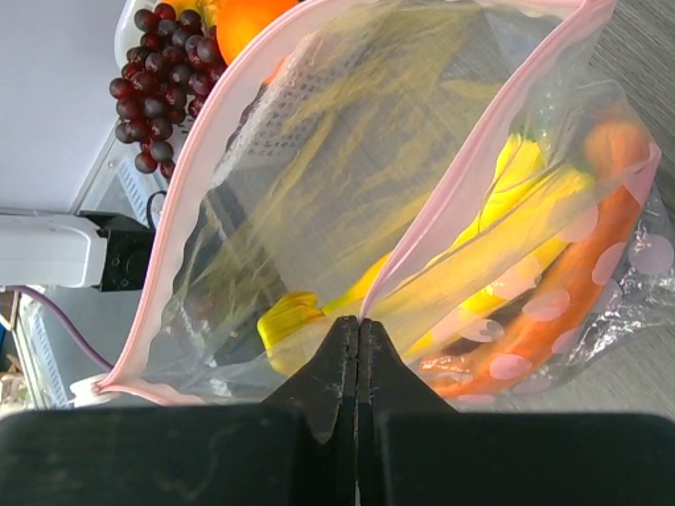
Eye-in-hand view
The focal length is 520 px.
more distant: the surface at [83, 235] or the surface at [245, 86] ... surface at [83, 235]
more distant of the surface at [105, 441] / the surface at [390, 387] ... surface at [390, 387]
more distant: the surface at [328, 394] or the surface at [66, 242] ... surface at [66, 242]
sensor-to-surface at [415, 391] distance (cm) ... 9
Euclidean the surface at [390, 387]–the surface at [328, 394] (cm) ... 1
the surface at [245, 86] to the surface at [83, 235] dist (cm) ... 38
